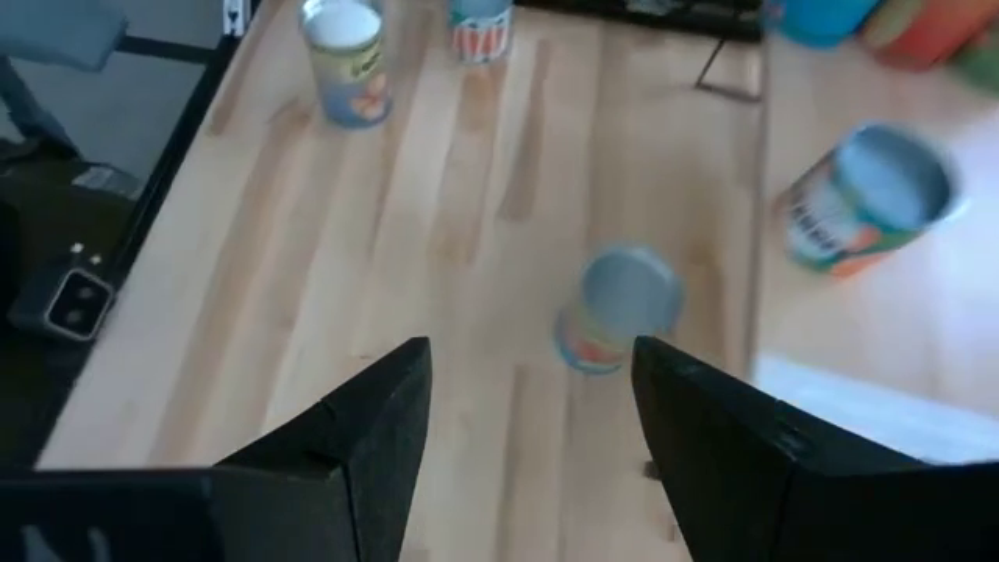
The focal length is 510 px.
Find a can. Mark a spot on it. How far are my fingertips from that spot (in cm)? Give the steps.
Where the fingertips would meet: pixel (544, 368), depth ≈ 10.9 cm
Can: pixel (351, 86), depth ≈ 43.4 cm
Ahead = object depth - fingertip depth = 43.4 - 10.9 = 32.5 cm
Right of the fingertips ≈ -13.3 cm
Down from the fingertips ≈ -18.6 cm
Straight-line distance = sqrt(ahead^2 + right^2 + down^2) = sqrt(32.5^2 + (-13.3)^2 + (-18.6)^2) = 39.7 cm
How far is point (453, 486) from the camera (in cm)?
36.1
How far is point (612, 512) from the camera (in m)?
0.36
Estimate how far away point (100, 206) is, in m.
0.43
